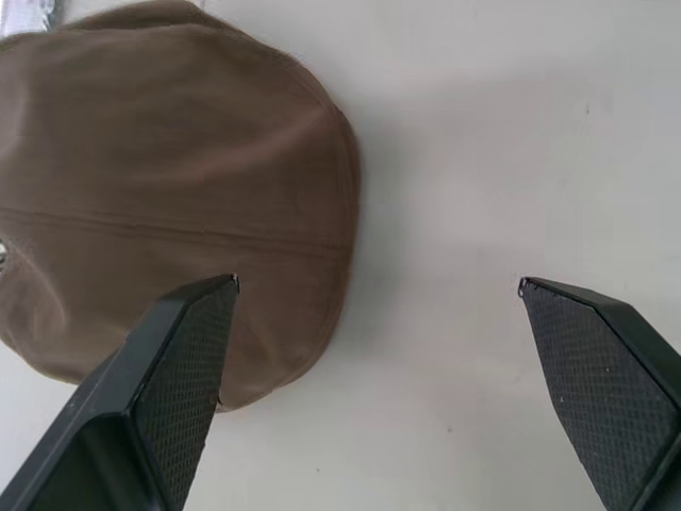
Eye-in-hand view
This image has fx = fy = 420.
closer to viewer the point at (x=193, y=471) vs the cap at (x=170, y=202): point at (x=193, y=471)
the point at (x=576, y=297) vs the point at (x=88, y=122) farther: point at (x=88, y=122)
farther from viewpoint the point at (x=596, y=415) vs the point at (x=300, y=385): point at (x=300, y=385)
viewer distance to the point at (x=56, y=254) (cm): 15.9
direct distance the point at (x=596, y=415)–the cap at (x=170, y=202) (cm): 14.0
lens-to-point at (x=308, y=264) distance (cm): 16.8
